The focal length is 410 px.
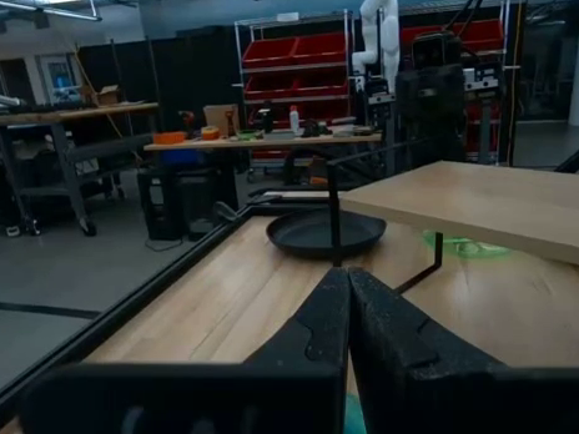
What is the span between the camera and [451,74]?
0.503 meters

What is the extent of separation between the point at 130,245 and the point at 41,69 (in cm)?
301.2

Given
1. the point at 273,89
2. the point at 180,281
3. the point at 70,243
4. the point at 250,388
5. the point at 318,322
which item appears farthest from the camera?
the point at 273,89

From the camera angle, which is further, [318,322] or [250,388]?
[318,322]

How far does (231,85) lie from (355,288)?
4252 mm

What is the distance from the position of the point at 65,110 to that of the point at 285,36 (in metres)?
2.159

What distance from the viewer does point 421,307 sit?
0.459 meters

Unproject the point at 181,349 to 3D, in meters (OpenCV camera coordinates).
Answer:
(-0.112, 0.139, 0.429)

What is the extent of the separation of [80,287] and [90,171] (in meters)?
1.428

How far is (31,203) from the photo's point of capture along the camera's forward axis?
387.2cm

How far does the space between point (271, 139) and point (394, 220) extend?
2750 mm

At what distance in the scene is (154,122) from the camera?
370.4cm

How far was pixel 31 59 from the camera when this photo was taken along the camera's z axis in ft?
16.253

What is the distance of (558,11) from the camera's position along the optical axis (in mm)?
4075

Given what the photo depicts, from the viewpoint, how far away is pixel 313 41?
12.184ft

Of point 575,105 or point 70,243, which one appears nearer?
point 70,243

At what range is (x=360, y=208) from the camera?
0.364m

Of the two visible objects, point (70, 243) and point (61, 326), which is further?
point (70, 243)

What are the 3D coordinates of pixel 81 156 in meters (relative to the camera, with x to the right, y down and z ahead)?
(-1.772, -0.518, 3.569)

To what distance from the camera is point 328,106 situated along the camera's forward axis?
3599 millimetres

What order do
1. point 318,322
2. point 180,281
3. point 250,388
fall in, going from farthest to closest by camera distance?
point 180,281, point 318,322, point 250,388

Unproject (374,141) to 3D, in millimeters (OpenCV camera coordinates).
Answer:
(578, -508, 2691)

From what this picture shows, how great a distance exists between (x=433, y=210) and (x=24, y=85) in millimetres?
5940
